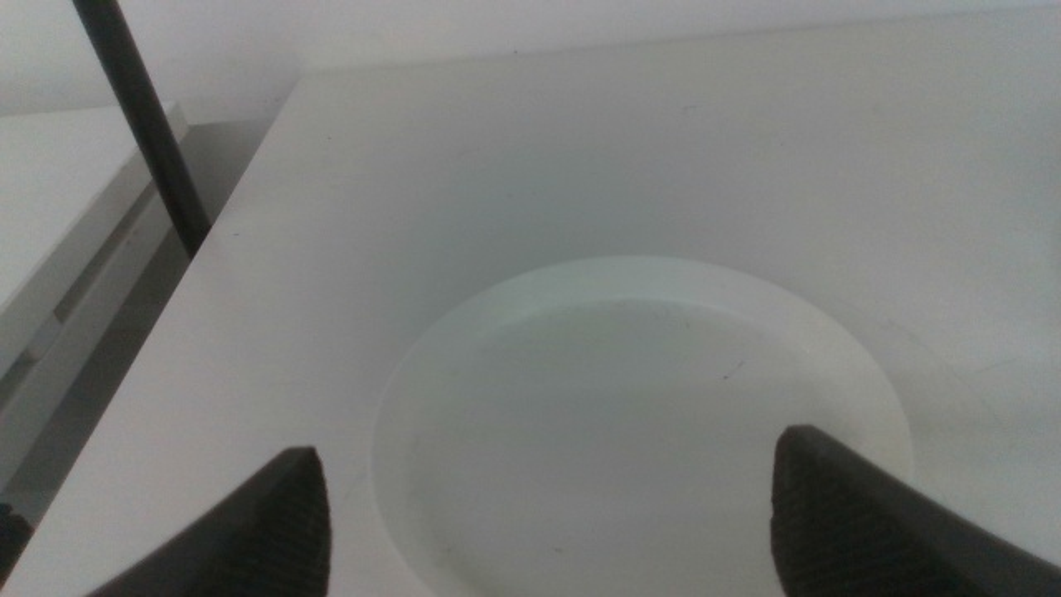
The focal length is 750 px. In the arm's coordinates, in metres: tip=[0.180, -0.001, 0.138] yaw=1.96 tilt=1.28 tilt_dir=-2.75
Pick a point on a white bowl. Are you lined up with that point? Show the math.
White bowl: pixel (645, 413)
Where the gripper would land if lowered straight down: below the image
Offset right in the image ~ 0.036 m
Offset up in the image ~ 0.124 m
Image right, in the arm's axes = (cos(yaw), sin(yaw)) = (cos(1.96), sin(1.96)) = (-0.379, 0.925)
Image up, in the arm's axes = (-sin(yaw), cos(yaw)) = (-0.925, -0.379)
Move = offset right * image right + offset up * image up = 0.036 * (-0.379, 0.925) + 0.124 * (-0.925, -0.379) = (-0.128, -0.014) m
Target = tip + move = (0.180, -0.001) + (-0.128, -0.014) = (0.052, -0.015) m
Length of the move = sqrt((-0.128)**2 + (-0.014)**2) = 0.129 m
Lined up (within 0.02 m)? 0.129 >= 0.02, so no
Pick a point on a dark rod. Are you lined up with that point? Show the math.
Dark rod: pixel (143, 115)
Where the gripper would land if lowered straight down: below the image
Offset right in the image ~ -0.202 m
Offset up in the image ~ 0.289 m
Image right, in the arm's axes = (cos(yaw), sin(yaw)) = (cos(1.96), sin(1.96)) = (-0.379, 0.925)
Image up, in the arm's axes = (-sin(yaw), cos(yaw)) = (-0.925, -0.379)
Move = offset right * image right + offset up * image up = -0.202 * (-0.379, 0.925) + 0.289 * (-0.925, -0.379) = (-0.191, -0.296) m
Target = tip + move = (0.180, -0.001) + (-0.191, -0.296) = (-0.011, -0.297) m
Length of the move = sqrt((-0.191)**2 + (-0.296)**2) = 0.352 m
Lined up (within 0.02 m)? 0.352 >= 0.02, so no
